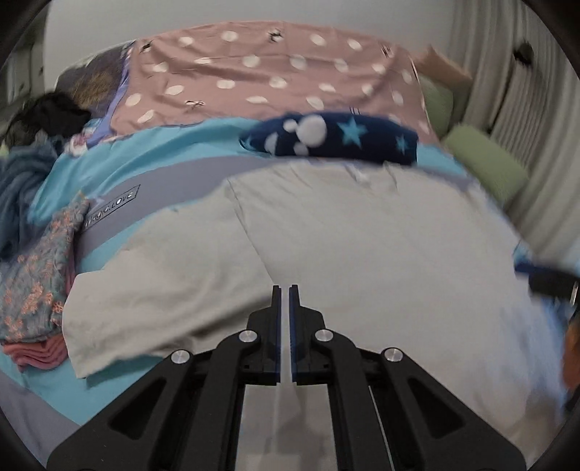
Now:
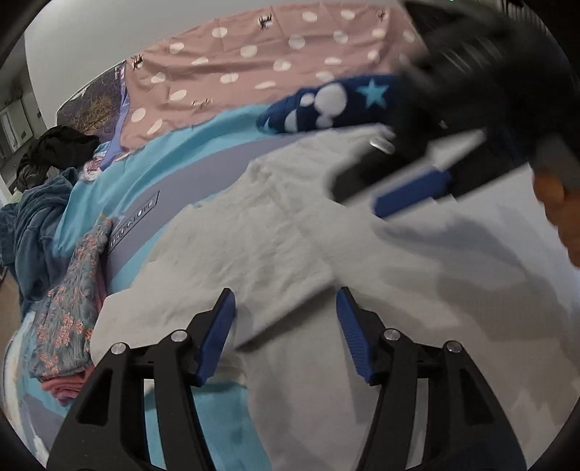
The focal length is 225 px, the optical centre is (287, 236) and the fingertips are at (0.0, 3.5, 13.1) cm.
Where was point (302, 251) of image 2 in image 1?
[252, 265]
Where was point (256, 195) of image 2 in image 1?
[225, 211]
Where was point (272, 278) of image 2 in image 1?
[225, 283]
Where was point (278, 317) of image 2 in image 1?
[225, 314]
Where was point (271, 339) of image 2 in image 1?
[218, 330]
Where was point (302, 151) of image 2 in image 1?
[273, 177]
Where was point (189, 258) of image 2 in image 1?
[161, 254]
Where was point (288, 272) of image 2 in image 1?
[238, 280]
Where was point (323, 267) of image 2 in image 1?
[266, 280]
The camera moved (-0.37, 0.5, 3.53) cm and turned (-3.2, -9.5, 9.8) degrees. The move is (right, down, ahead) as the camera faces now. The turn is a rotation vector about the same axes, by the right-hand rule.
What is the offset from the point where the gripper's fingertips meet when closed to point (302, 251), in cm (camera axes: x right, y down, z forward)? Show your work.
Match in image 1: (252, 265)
Lens distortion: small
With the camera's turn undone = (252, 265) rotated by (3.2, 9.5, -9.8) degrees = (294, 254)
Disparity in x = 294 - 302 = -8 px, too small to triangulate
Depth ≈ 14.4 cm
Right of the camera = (x - centre x) · depth / focal length = (302 - 287) · 14.4 / 225 = 1.0 cm
Down from the camera = (y - centre y) · depth / focal length = (251 - 236) · 14.4 / 225 = 1.0 cm
From the fingertips = (right, down, depth) - fingertips = (1.0, 1.0, 14.4) - (0.0, 3.5, 13.1) = (1.0, -2.5, 1.3) cm
If I closed now, would that point be between the fingertips? no
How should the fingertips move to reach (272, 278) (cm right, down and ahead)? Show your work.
Match in image 1: (225, 283)
Lens distortion: small
With the camera's turn undone = (225, 283) rotated by (3.2, 9.5, -9.8) degrees = (271, 275)
Disparity in y = 275 - 278 = -3 px, too small to triangulate
Depth ≈ 13.2 cm
Right of the camera = (x - centre x) · depth / focal length = (272 - 287) · 13.2 / 225 = -0.9 cm
Down from the camera = (y - centre y) · depth / focal length = (278 - 236) · 13.2 / 225 = 2.5 cm
From the fingertips = (right, down, depth) - fingertips = (-0.9, 2.5, 13.2) - (0.0, 3.5, 13.1) = (-0.9, -1.0, 0.1) cm
If I closed now, would that point be between the fingertips? yes
